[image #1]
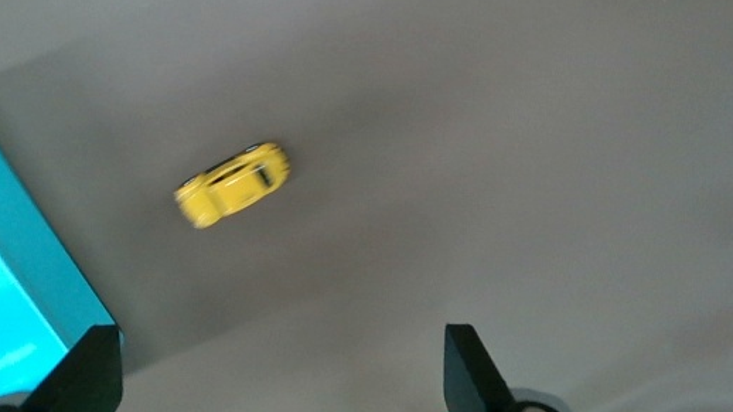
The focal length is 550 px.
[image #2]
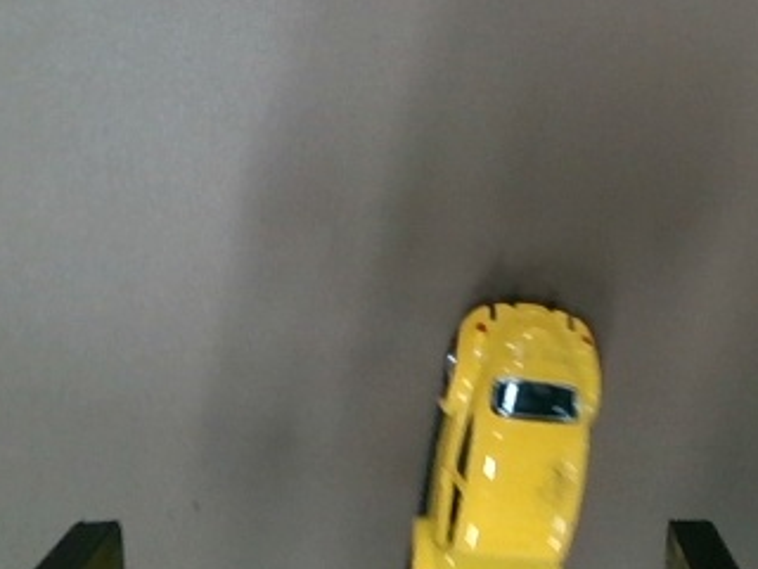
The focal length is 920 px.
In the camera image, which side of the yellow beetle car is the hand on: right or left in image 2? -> Left
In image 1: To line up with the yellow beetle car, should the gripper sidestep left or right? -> Left
